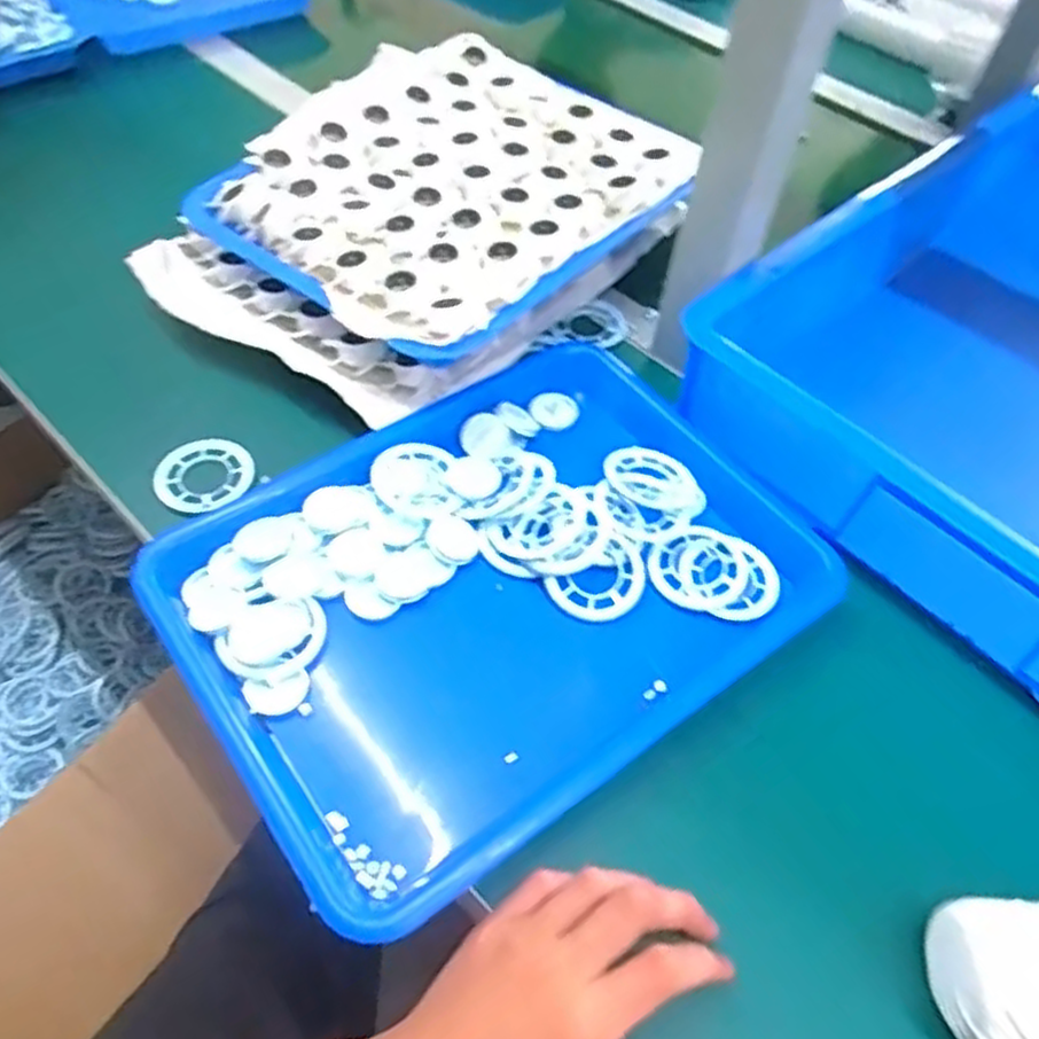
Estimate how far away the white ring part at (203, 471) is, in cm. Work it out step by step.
Opposite edges: (151, 477), (256, 477)
Physical span ≈ 6.6 cm
Span in the image = 256 − 151 = 105 px
Focal length ≈ 850 px
Depth = focal length × physical span / span in the image = 850 × 6.6 / 105 = 53.4 cm
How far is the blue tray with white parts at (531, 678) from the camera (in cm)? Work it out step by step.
Opposite edges: (290, 865), (836, 551)
Physical span ≈ 36.1 cm
Span in the image = √((836 − 290)² + (865 − 551)²) = 630 px
Depth = focal length × physical span / span in the image = 850 × 36.1 / 630 = 48.7 cm
